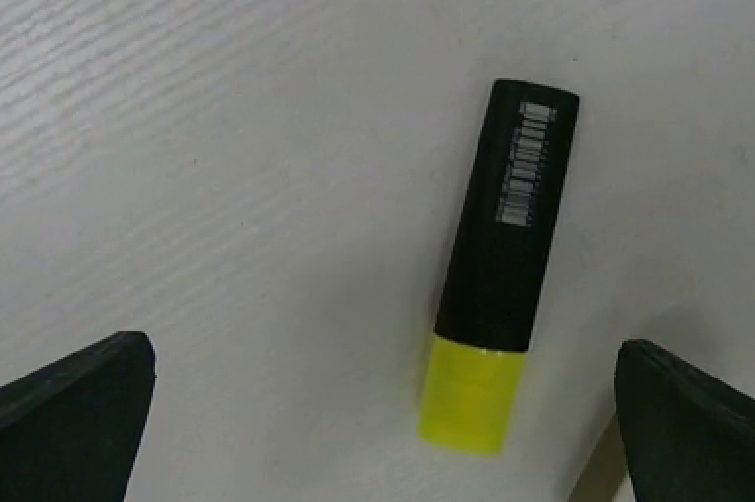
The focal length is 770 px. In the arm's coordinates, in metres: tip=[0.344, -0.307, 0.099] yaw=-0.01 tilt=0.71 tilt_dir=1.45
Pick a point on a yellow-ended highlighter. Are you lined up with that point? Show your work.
Yellow-ended highlighter: pixel (491, 291)
Spot straight below the gripper: (364, 279)
Offset right in the picture ≈ 0.033 m
Offset up in the picture ≈ -0.001 m
Picture right, in the arm's axes = (cos(yaw), sin(yaw)) = (cos(-0.01), sin(-0.01)) = (1.000, -0.010)
Picture up, in the arm's axes = (-sin(yaw), cos(yaw)) = (0.010, 1.000)
Move = offset right × picture right + offset up × picture up = 0.033 × (1.000, -0.010) + (-0.001) × (0.010, 1.000) = (0.033, -0.001) m
Goal = tip + move = (0.344, -0.307) + (0.033, -0.001) = (0.377, -0.308) m
Distance to move = √(0.033² + (-0.001)²) = 0.033 m
Lined up (within 0.02 m)? 0.033 ≥ 0.02, so no
